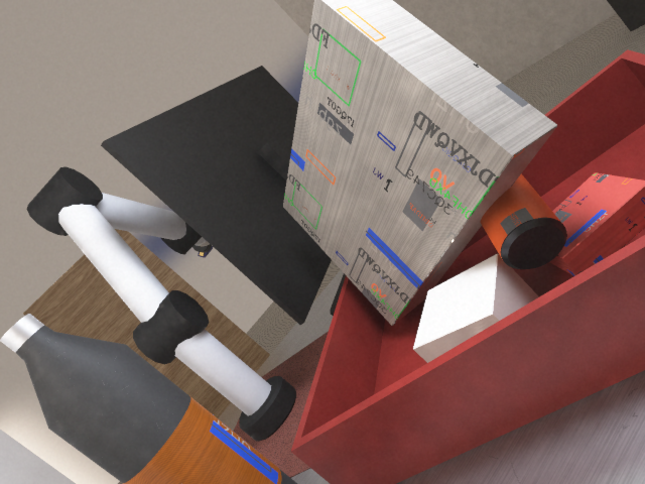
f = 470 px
Prompt: Could you estimate how far the monitor near (233, 182) is from the camera?
Response: Approximately 67.0 centimetres.

Prompt: Which sits further from the lens, pixel (641, 293) or pixel (456, 310)?
Response: Pixel (456, 310).

Prompt: i need the depth for the box near (600, 220)
Response: Approximately 37.6 centimetres.

Prompt: How far does the bottle near (131, 413) lie from the point of view of this shot?
Response: Approximately 38.5 centimetres.

